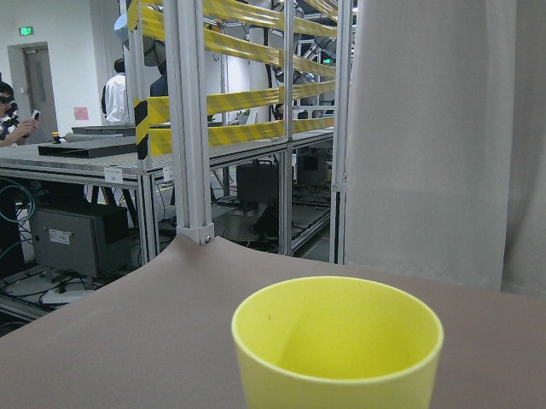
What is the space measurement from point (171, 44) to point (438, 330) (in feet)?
1.414

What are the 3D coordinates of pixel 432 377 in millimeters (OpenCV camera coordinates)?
(58, 62, 143)

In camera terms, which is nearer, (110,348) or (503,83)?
(110,348)

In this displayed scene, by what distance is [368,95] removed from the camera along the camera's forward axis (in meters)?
0.893

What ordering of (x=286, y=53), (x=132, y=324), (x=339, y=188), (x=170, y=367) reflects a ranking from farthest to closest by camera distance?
(x=286, y=53), (x=339, y=188), (x=132, y=324), (x=170, y=367)

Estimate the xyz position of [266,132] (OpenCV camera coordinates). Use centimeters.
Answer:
(-3.2, -37.4, 200.5)

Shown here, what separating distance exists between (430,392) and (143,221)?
1.208m

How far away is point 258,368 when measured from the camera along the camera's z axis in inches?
5.22

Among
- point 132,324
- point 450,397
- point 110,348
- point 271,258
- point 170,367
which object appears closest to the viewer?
point 450,397

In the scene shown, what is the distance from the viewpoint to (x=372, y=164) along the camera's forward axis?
3.011 ft

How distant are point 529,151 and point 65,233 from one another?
1766 mm

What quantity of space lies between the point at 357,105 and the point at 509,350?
698 millimetres

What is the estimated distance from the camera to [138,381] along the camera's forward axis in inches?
10.80

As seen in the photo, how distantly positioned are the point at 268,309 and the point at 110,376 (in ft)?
0.601

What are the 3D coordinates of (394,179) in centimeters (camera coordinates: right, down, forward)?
(28.0, -6.2, 91.2)

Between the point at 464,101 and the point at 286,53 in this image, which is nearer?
the point at 464,101

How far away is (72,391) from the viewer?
26.5 cm

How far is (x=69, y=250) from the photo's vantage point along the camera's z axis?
178.8 cm

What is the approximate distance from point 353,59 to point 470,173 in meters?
0.361

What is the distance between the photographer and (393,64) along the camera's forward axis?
0.865m

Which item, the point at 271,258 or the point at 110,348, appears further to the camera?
the point at 271,258

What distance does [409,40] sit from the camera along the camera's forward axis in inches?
33.28

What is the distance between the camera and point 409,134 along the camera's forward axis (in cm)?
88.1
